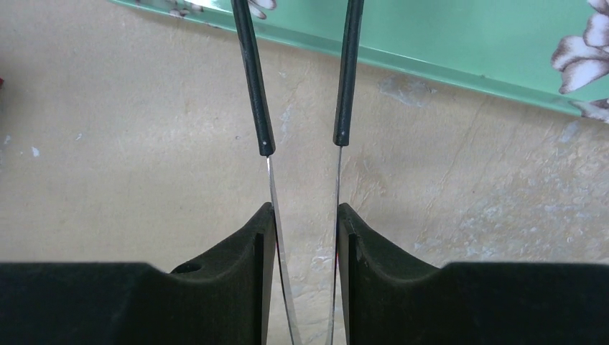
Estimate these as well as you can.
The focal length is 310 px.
Give the horizontal offset in the image from the fingertips to the tray at (x=516, y=49). Right 13.0 cm
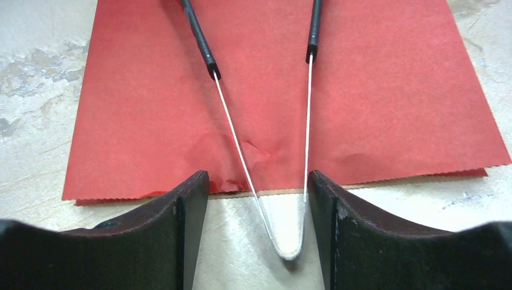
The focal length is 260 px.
Give the horizontal offset in the image from the fingertips to the red paper at (x=402, y=121). Right 8.8 cm
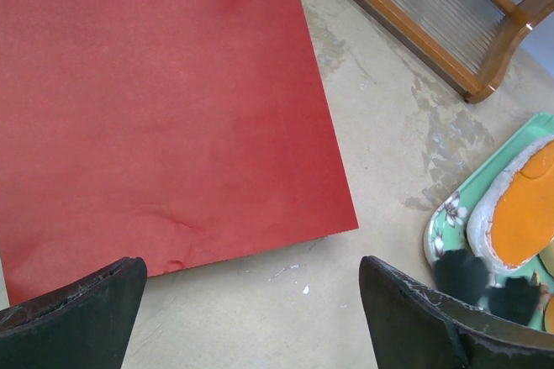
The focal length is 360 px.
Give the horizontal offset in the image from the fingertips to the red paper at (x=160, y=150). Left 6.6 cm
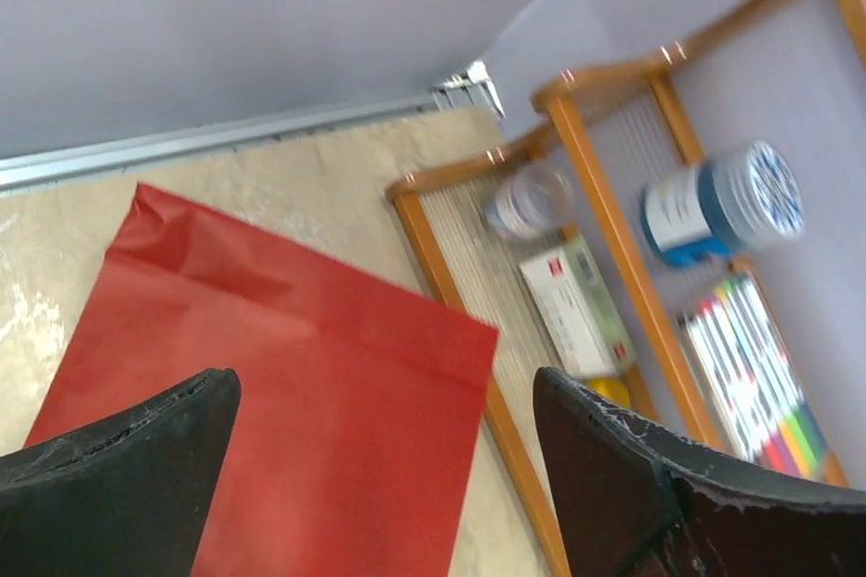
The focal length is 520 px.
Give the horizontal offset in the image from the fingertips to the red paper at (x=361, y=361). Left 2.0 cm
